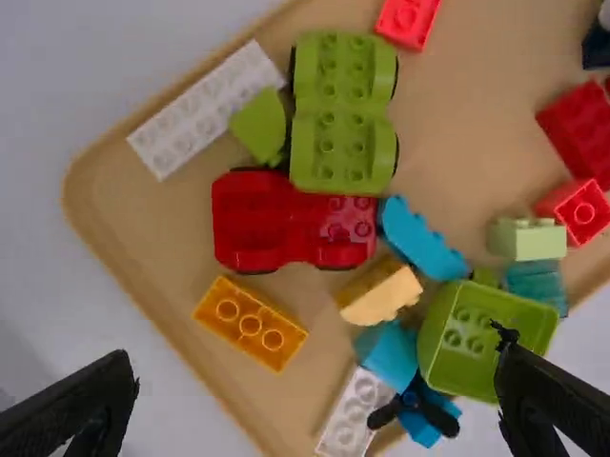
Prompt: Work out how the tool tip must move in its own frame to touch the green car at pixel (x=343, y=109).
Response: 0.016 m right; 0.043 m up; 0.142 m forward

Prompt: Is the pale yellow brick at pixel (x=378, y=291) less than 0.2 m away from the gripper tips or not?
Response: yep

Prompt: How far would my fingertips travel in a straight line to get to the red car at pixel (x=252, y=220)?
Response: roughly 0.128 m

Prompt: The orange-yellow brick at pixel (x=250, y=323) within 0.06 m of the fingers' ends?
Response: nope

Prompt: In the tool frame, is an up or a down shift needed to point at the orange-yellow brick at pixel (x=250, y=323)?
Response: down

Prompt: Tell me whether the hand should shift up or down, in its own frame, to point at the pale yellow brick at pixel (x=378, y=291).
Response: down

